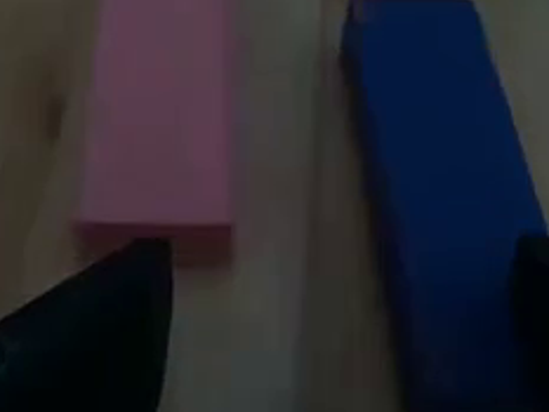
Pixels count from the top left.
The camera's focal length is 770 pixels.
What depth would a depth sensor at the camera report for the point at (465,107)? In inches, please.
5.3

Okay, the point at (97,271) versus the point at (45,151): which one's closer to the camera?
point at (97,271)

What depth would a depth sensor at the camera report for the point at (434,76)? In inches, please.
5.5

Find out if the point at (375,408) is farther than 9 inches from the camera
No

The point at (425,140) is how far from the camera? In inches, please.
5.2

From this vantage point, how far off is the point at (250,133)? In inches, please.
5.6

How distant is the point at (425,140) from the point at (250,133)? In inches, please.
1.3

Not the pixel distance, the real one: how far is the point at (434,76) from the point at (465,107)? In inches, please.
0.3

